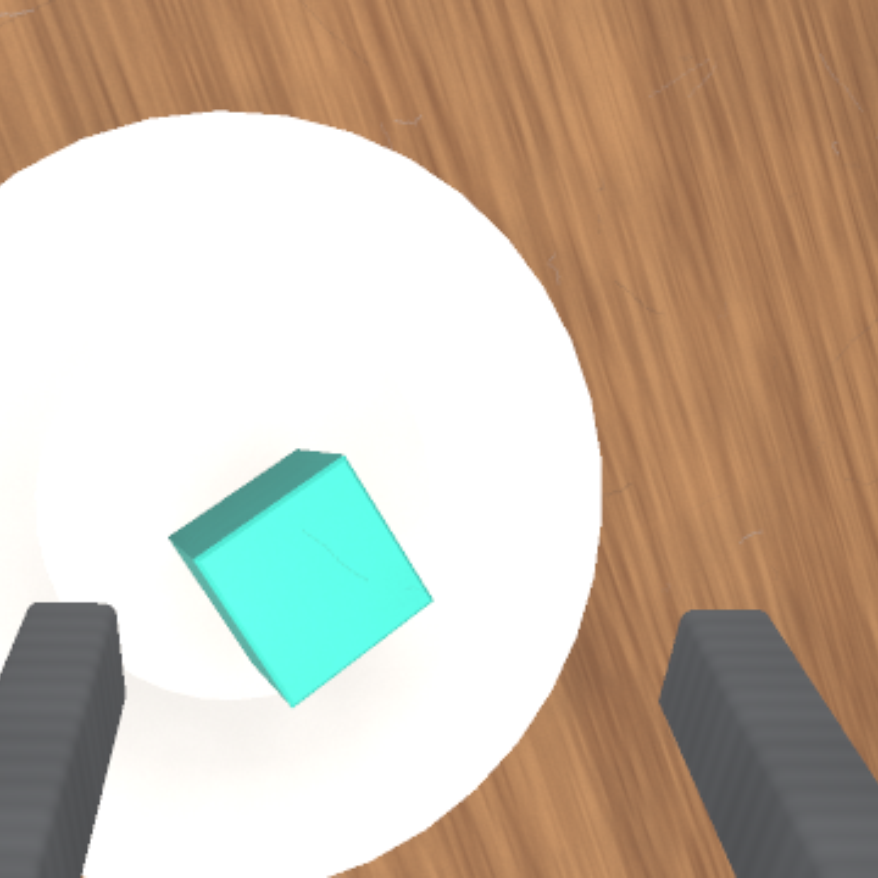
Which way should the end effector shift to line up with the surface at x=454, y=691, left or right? right
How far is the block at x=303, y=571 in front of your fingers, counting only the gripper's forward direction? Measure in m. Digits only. 0.053
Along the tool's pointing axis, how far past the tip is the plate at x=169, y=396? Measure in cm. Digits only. 9.0
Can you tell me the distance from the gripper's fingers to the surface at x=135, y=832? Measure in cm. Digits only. 9.7
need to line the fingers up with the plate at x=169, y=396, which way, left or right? left
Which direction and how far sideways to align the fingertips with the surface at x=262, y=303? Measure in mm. left: 20
